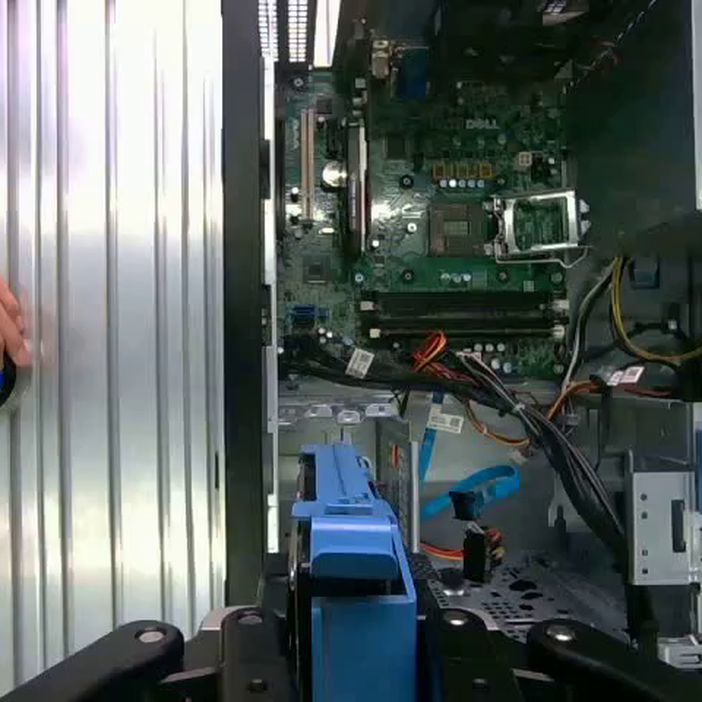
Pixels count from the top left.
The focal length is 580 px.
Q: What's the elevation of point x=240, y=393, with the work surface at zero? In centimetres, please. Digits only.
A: 17.5
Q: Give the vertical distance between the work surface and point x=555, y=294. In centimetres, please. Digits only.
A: 2.5
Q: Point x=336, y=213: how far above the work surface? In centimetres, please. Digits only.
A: 2.0
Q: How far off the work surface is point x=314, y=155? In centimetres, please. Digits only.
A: 2.2
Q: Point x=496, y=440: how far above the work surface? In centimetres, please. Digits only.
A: 2.0
